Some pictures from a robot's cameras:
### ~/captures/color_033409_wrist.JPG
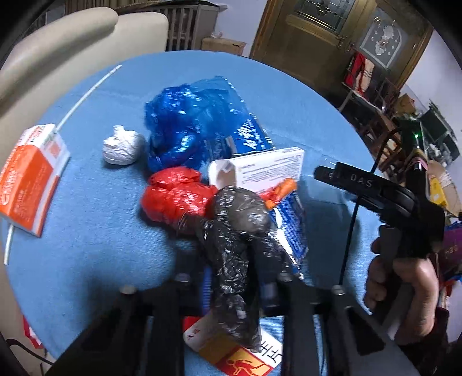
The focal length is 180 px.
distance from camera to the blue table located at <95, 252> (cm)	12.9
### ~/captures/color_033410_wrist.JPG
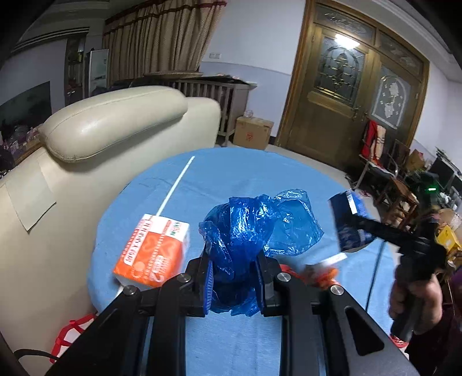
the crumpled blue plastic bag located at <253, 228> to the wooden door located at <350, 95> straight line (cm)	287.3
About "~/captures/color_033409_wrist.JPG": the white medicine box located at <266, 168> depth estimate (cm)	16.9
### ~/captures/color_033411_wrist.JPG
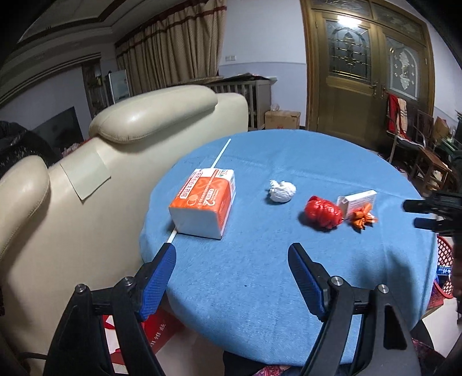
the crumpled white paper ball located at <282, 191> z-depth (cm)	36.7
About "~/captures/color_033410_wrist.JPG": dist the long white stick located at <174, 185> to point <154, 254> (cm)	27.6
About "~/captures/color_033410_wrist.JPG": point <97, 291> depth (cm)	21.6
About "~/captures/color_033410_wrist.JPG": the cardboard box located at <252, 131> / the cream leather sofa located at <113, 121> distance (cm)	207.2
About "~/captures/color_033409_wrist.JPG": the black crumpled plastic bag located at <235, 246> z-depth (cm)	10.3
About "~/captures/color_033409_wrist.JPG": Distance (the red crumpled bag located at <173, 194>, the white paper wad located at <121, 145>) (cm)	9.7
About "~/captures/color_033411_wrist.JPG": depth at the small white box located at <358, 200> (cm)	30.2
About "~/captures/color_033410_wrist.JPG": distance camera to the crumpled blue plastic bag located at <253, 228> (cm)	9.7
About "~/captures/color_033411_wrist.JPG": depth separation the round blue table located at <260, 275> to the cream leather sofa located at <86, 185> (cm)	6.9
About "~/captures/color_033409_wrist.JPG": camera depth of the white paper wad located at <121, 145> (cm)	16.6
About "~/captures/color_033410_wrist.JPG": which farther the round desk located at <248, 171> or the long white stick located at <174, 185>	round desk
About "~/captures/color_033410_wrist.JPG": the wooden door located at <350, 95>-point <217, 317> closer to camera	point <217, 317>
